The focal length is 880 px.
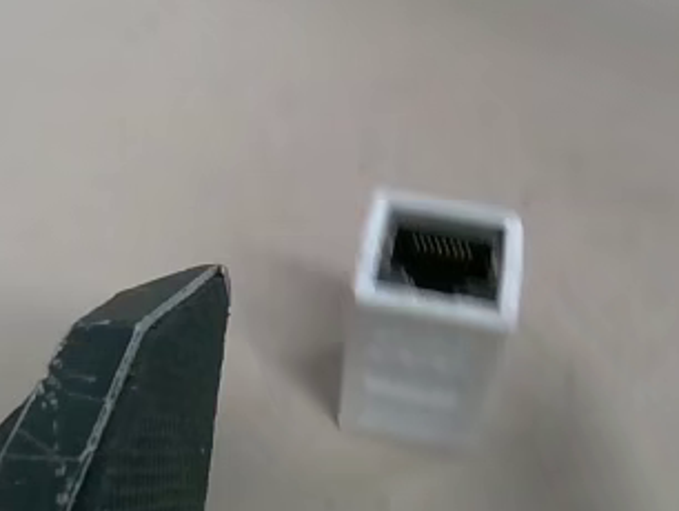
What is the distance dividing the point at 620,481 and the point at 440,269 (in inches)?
1.50

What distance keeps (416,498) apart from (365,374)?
0.061 ft

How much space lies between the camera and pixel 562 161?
156mm

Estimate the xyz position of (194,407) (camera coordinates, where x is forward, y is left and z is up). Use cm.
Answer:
(9.0, 1.5, -1.5)

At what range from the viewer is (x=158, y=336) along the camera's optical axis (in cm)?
7.9

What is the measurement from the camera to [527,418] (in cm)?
12.5

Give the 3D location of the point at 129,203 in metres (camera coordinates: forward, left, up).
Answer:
(0.147, 0.034, 0.009)

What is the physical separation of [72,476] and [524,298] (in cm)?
9.1

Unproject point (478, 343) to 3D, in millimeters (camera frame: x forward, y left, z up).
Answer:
(106, -17, -11)

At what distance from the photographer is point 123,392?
7.0 cm

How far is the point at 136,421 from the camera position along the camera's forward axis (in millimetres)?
72

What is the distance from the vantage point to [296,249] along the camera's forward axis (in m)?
0.144

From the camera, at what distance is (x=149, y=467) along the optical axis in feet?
0.243

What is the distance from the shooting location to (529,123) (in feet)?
0.531

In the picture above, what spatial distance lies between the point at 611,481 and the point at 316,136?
0.254ft

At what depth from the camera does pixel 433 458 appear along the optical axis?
122 millimetres
